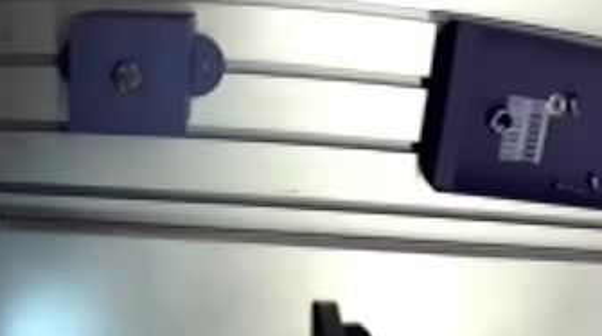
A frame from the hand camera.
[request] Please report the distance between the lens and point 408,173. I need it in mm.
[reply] 524 mm
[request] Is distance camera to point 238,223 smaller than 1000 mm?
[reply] Yep
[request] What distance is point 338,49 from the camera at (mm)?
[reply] 494 mm
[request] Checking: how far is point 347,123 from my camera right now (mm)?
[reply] 510 mm
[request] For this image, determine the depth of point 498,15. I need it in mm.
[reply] 494 mm
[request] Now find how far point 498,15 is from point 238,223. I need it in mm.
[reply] 254 mm
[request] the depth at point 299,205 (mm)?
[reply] 529 mm
